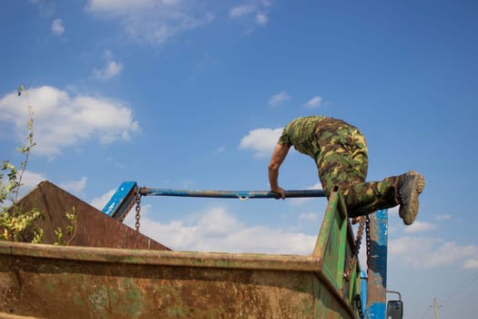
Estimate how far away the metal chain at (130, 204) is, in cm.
553.9
